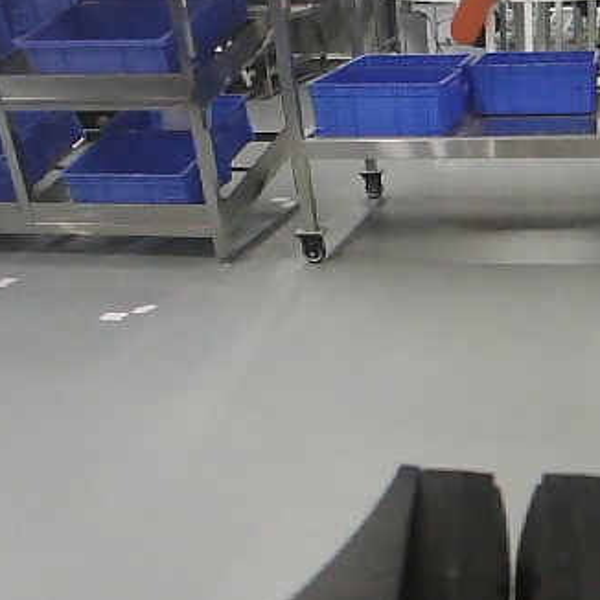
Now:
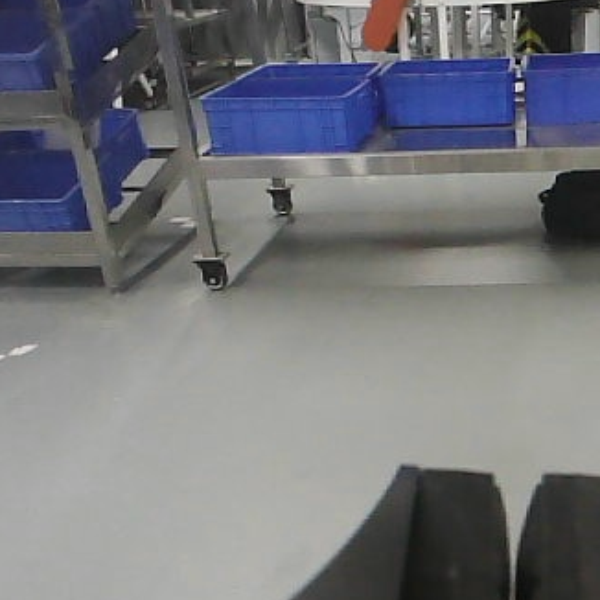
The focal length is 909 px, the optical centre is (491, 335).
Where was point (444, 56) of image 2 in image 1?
[529, 49]
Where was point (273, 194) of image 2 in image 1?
[365, 177]
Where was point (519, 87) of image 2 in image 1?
out of view
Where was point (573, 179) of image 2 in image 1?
out of view
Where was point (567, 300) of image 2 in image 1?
out of view
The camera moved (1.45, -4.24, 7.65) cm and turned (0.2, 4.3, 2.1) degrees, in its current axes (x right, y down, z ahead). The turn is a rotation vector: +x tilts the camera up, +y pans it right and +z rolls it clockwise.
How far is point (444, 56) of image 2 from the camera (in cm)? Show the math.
Same point in image 1: (529, 49)
Lens distortion: small
Without the rotation = (529, 49) rotated by (-0.2, -4.3, -2.1) degrees = (450, 53)
Shift in x = 450 - 444 = 6 px, too small to triangulate
Estimated depth ≈ 414.5 cm
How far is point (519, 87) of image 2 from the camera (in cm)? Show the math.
Same point in image 1: out of view, so can't triangulate
Estimated depth ≈ 306.2 cm
